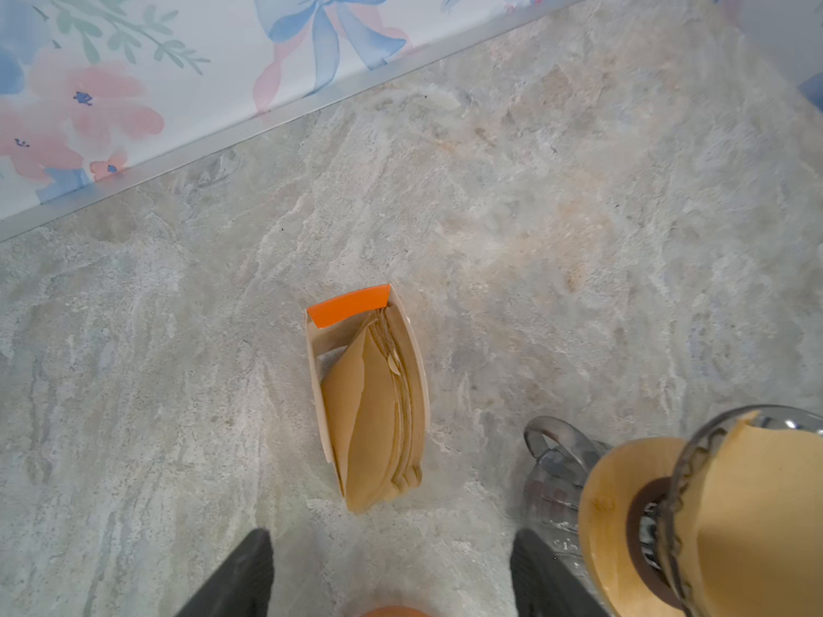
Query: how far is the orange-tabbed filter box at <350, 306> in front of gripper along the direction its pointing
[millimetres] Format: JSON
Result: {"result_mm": 150}
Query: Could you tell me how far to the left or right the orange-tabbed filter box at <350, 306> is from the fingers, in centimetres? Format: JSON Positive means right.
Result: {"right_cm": -2.5}
